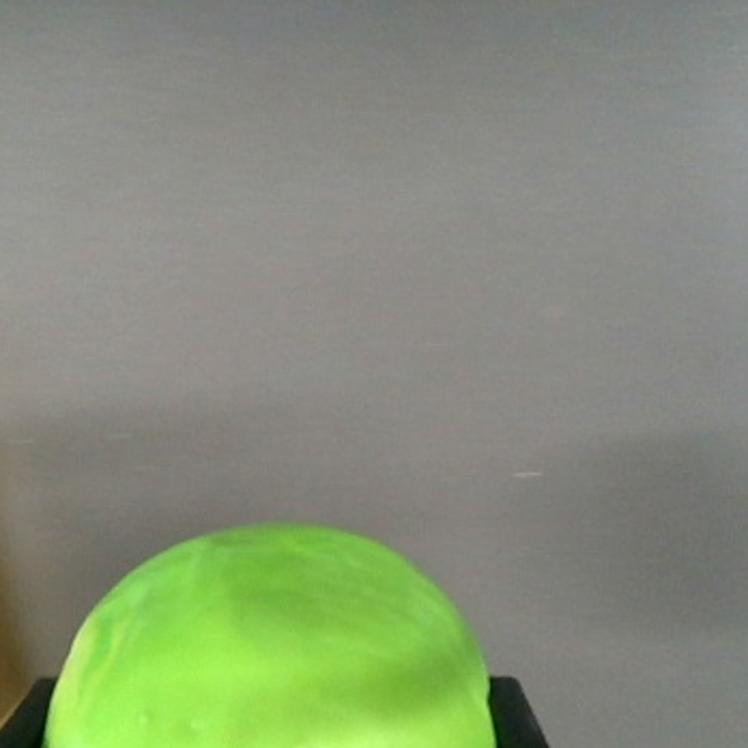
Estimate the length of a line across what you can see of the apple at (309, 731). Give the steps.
True span ≈ 7.1 cm
Edges: (46, 731), (493, 731)
Span in the image = 493 − 46 = 447 px
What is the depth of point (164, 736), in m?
0.12
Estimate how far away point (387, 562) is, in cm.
15.4
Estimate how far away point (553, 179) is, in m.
0.30
